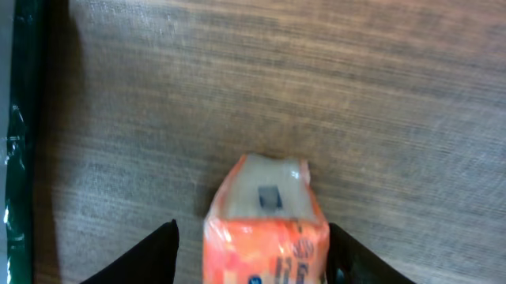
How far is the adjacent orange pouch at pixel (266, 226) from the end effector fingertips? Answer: 0.046 m
